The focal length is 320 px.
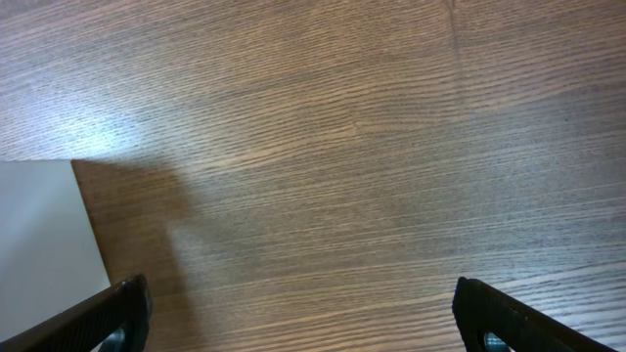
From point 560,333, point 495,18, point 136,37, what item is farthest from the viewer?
point 136,37

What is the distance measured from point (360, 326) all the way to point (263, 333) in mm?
74

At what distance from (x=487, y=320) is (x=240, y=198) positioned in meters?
0.183

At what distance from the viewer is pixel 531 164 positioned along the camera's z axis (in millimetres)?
214

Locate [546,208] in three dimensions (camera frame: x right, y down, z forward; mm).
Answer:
(162, 23, 216)

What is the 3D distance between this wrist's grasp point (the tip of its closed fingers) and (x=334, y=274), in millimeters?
143

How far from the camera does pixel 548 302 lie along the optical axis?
8.70 inches

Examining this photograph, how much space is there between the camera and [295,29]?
220 mm

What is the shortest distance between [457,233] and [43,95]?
32.4 centimetres

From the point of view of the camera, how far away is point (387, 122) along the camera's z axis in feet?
0.721

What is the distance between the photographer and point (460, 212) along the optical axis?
0.221m

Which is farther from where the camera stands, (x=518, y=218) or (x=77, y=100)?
(x=77, y=100)

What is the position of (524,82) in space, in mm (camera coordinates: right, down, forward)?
(143, -62, 210)

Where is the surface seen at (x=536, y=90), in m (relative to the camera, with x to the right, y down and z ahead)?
(0.151, -0.056, 0.210)

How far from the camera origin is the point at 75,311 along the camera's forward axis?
68mm

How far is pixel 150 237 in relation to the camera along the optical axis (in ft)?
0.794

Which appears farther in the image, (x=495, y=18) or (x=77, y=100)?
(x=77, y=100)

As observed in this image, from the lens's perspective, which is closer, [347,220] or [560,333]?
[560,333]

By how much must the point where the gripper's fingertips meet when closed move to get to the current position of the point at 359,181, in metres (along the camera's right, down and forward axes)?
(0.035, -0.030, 0.130)

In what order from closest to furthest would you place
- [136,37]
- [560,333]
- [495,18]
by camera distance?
[560,333] → [495,18] → [136,37]

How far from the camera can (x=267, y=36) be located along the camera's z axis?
222 millimetres

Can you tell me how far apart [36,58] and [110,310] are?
10.19 inches

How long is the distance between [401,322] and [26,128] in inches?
12.63

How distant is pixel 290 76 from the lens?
0.223 m

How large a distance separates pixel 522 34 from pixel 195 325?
31.3cm

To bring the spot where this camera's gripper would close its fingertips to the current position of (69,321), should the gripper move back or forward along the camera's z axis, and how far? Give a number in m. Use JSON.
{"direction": "back", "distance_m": 0.031}

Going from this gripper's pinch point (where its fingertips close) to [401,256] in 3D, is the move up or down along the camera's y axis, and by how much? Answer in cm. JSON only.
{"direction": "down", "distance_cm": 2.4}
